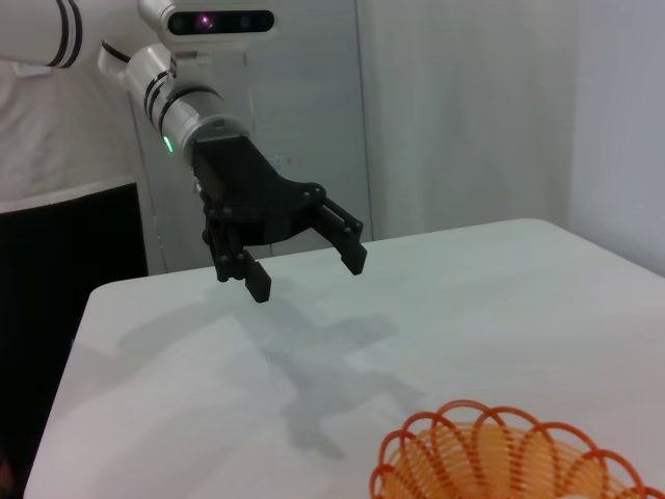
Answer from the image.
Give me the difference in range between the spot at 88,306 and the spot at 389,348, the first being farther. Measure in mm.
126 millimeters.
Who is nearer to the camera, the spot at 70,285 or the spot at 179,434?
The spot at 179,434.
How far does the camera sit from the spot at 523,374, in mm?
517 millimeters.
